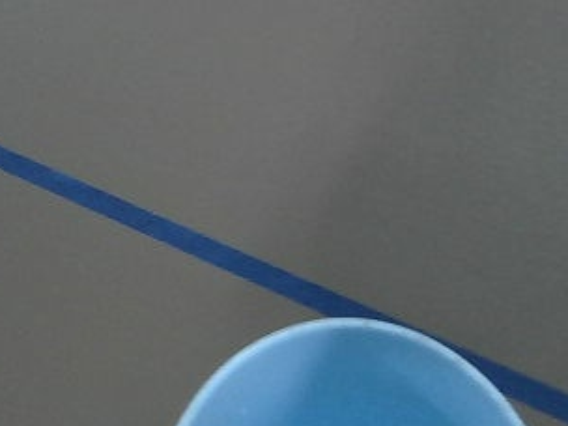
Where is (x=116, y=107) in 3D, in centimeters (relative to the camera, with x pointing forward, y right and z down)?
(39.2, -7.7, -4.8)

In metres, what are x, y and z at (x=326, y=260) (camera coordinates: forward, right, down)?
(0.347, 0.017, 0.019)

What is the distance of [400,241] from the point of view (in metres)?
0.344

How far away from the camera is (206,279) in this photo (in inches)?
13.95

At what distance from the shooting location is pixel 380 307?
0.336 m

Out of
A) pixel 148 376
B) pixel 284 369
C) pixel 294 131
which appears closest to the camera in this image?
pixel 284 369

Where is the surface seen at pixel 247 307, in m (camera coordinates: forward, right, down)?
(0.346, -0.015, 0.037)

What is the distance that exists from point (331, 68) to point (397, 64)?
0.029 metres

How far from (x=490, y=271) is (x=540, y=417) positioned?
56 mm

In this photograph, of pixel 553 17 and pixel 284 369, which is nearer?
pixel 284 369

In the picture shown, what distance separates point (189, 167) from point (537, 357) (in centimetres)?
16.1

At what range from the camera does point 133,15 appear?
16.08 inches

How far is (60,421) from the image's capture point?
13.60 inches

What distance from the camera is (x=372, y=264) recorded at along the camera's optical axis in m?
0.343

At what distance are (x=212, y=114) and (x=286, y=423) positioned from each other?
22.6cm

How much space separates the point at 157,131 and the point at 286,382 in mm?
236

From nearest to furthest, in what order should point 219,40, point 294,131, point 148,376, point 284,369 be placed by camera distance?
point 284,369 → point 148,376 → point 294,131 → point 219,40

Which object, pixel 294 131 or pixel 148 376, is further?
pixel 294 131

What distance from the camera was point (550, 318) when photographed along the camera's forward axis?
32.2 cm

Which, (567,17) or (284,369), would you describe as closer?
(284,369)

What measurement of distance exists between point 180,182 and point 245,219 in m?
0.035

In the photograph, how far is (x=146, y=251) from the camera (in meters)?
0.364

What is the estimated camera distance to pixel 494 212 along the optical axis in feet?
1.117
